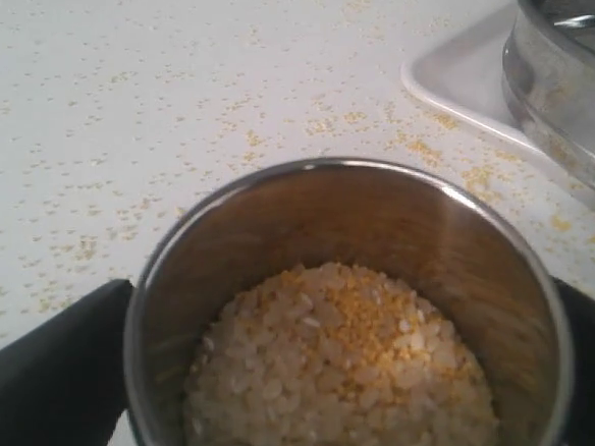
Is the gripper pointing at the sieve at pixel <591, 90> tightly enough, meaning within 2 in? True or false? False.
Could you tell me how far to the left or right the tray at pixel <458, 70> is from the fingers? Should be 7.1 cm to the right.
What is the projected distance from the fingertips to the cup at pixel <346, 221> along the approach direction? Still 1.6 cm.
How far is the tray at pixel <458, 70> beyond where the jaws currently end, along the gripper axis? Still 17.5 cm.
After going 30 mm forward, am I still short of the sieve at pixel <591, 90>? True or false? True.
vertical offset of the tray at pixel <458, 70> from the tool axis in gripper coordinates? You'd move 3.1 cm up.
